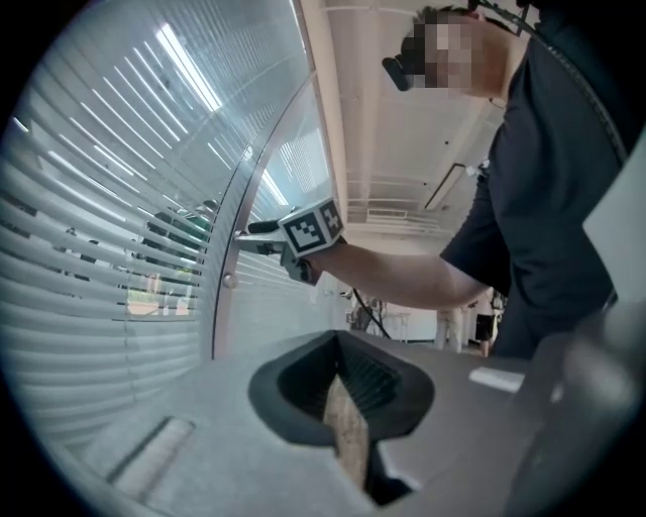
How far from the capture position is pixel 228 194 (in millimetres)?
284

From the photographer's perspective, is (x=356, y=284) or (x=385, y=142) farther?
(x=385, y=142)

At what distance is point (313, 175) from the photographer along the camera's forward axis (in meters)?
0.92

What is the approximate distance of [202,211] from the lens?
22.9cm

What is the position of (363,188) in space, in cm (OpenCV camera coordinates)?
(82.2, -150.1, 310.3)

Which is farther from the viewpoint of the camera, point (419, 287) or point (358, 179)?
point (358, 179)

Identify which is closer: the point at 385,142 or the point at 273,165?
the point at 273,165

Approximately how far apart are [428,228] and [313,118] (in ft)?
12.00

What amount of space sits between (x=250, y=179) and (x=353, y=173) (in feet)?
9.57

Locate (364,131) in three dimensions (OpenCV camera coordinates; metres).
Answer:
(0.596, -1.932, 1.918)

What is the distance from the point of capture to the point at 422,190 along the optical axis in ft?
9.17

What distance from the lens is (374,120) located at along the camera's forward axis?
171.2cm

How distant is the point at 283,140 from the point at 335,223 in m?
0.49

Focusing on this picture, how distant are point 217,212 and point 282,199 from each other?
30.6 cm

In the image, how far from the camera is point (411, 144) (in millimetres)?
1945

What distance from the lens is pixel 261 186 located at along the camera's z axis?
40.0 centimetres

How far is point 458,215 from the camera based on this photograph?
3.00m

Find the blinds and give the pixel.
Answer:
[101, 223]
